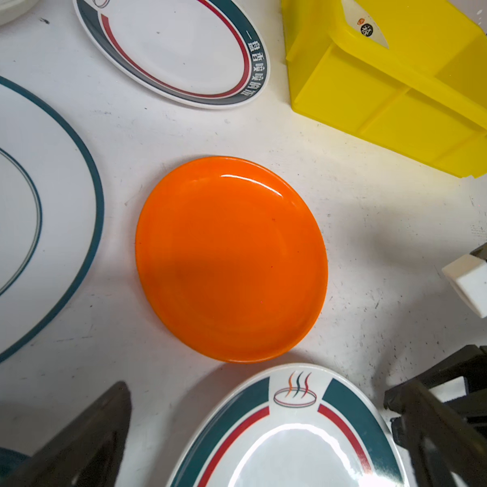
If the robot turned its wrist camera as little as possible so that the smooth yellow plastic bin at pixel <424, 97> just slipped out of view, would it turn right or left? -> left
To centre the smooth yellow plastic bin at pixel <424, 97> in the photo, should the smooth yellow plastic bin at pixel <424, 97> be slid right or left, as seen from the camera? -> left
